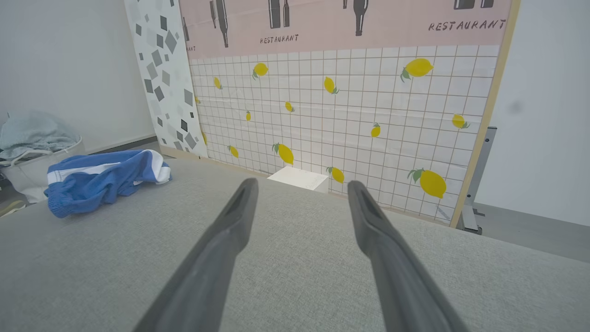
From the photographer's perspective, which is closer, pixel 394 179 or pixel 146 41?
pixel 394 179

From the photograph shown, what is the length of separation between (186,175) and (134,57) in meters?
1.818

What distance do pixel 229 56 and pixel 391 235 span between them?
1124 millimetres

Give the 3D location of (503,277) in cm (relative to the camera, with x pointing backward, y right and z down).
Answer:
(-23.1, 22.2, 11.9)

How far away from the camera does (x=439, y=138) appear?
2.291 feet

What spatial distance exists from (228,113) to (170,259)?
991mm

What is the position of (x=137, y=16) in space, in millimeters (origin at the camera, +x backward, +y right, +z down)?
(-1271, -899, -851)

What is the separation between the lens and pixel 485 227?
0.842 m

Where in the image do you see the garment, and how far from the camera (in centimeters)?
[101, 180], 37.3 centimeters

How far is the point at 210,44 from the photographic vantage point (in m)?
1.057

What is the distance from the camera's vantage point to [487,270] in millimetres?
241

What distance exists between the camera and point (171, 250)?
0.898 feet

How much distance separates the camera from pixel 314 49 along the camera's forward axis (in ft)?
2.669

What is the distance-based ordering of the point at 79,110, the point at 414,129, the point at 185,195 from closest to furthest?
the point at 185,195
the point at 414,129
the point at 79,110

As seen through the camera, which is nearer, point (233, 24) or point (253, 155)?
point (233, 24)

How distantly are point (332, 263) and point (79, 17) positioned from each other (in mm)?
2157

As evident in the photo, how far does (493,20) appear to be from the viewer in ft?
1.782

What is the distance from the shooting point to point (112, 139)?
176.5 cm
